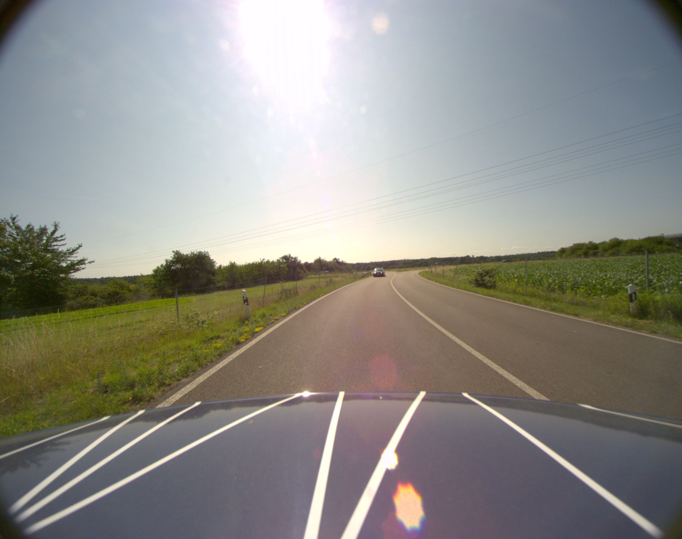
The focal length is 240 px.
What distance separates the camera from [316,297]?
45.5ft

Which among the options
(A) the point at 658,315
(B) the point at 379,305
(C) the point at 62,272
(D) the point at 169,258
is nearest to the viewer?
(A) the point at 658,315

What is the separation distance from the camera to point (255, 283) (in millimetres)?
53287

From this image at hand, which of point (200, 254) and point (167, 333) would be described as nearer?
point (167, 333)

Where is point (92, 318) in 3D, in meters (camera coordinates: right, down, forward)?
(-18.18, 3.38, 17.41)

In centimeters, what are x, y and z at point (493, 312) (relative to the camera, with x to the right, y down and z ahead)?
(554, 146, 878)

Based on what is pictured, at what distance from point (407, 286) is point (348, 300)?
9.13 m

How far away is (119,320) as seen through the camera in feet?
54.4

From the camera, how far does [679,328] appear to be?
5767mm

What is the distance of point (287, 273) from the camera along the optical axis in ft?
217

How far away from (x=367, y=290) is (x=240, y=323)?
37.3ft

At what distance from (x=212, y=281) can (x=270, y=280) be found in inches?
708

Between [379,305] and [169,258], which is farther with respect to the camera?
[169,258]

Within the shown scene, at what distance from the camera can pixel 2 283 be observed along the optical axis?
1768cm

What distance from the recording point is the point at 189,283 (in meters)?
37.3

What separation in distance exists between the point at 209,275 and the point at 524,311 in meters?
41.9

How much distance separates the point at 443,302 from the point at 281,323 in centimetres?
758

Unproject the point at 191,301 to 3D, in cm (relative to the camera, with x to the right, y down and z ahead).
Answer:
(-1668, 324, 2655)

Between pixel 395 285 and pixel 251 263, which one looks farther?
pixel 251 263

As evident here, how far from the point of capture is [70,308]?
22788 millimetres

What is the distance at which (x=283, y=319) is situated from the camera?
7.96 metres

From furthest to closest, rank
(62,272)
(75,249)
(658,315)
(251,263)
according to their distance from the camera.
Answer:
(251,263) → (75,249) → (62,272) → (658,315)

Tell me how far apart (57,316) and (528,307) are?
30381mm
